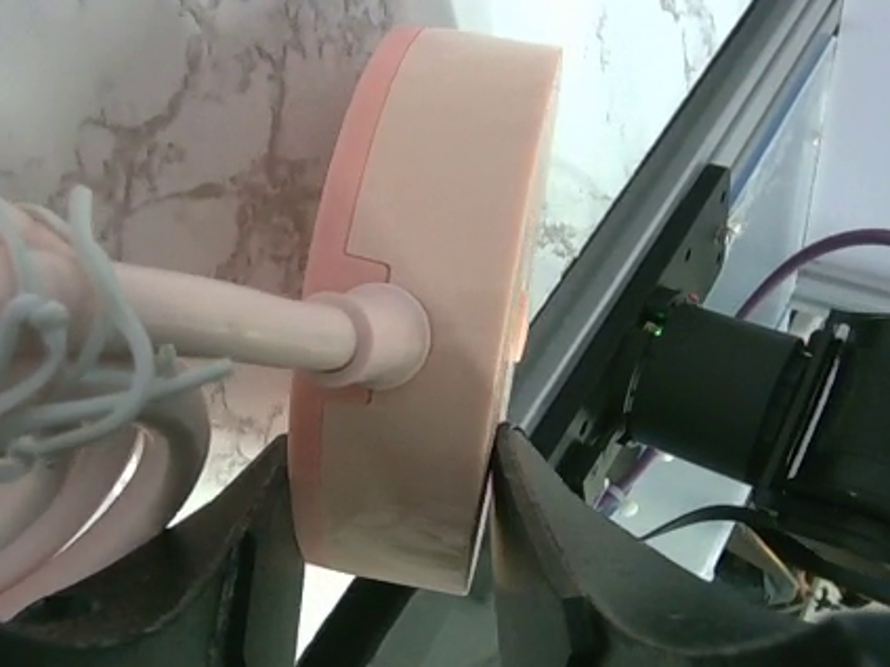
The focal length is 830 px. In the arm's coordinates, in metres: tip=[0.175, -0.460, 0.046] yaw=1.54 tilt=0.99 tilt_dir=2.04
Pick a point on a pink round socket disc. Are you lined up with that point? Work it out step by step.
Pink round socket disc: at (437, 282)
Spot straight below the gripper: (251, 389)
Gap right in the image ≈ -0.007 m (as if seen from straight overhead; perspective puts the point's pixel right of the landing spot)
Gap up in the image ≈ 0.039 m
Image right, in the arm's axes = (cos(yaw), sin(yaw)) = (cos(1.54), sin(1.54)) = (0.031, 1.000)
Image up, in the arm's axes = (-sin(yaw), cos(yaw)) = (-1.000, 0.031)
Move = gap right · image right + gap up · image up = -0.007 · (0.031, 1.000) + 0.039 · (-1.000, 0.031) = (-0.039, -0.006) m
Goal = tip + move = (0.175, -0.460) + (-0.039, -0.006) = (0.136, -0.466) m
Length of the move = √((-0.039)² + (-0.006)²) = 0.039 m
Lined up (within 0.02 m)? 0.039 ≥ 0.02, so no
